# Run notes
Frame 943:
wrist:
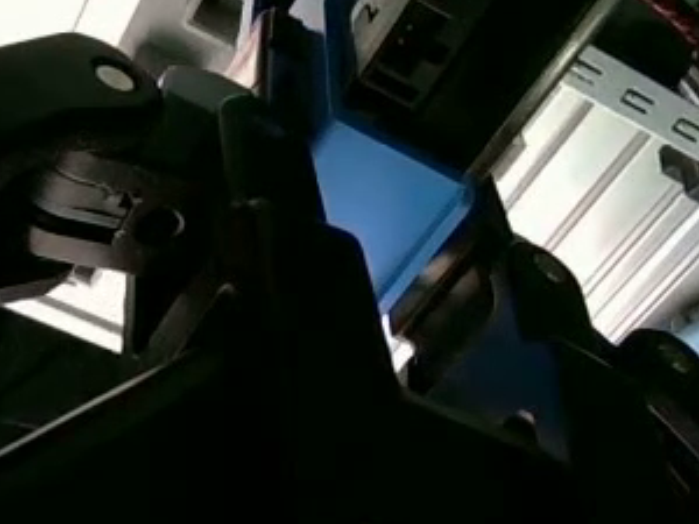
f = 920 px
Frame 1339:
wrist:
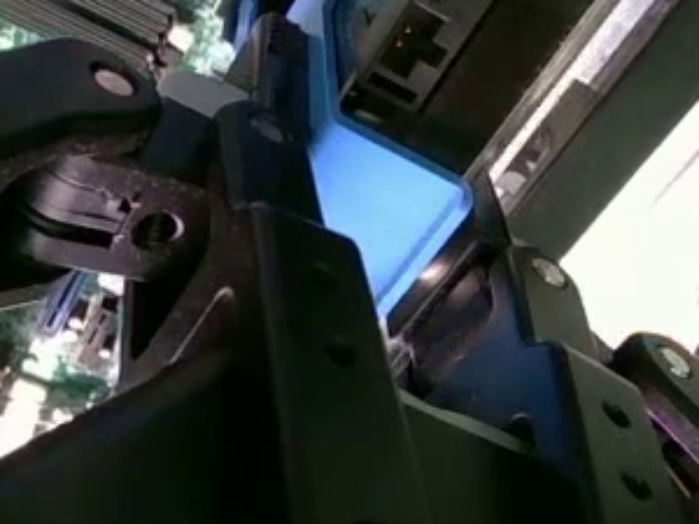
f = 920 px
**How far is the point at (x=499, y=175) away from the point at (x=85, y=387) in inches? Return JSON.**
{"answer_in": 12}

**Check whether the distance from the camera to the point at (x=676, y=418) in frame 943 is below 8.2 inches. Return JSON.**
{"answer": true}

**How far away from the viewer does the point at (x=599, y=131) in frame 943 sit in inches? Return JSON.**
{"answer_in": 20}

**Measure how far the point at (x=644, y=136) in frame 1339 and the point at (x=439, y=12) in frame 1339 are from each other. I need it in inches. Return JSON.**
{"answer_in": 4}

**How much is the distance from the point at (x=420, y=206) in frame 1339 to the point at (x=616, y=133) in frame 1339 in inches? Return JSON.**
{"answer_in": 3}

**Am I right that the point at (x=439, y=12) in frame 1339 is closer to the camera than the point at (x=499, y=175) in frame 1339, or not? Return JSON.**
{"answer": true}

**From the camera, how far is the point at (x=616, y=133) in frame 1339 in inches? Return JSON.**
{"answer_in": 8}

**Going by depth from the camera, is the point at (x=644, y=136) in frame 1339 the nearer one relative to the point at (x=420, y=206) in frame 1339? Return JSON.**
{"answer": false}

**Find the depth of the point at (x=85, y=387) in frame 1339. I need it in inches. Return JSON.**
{"answer_in": 18}

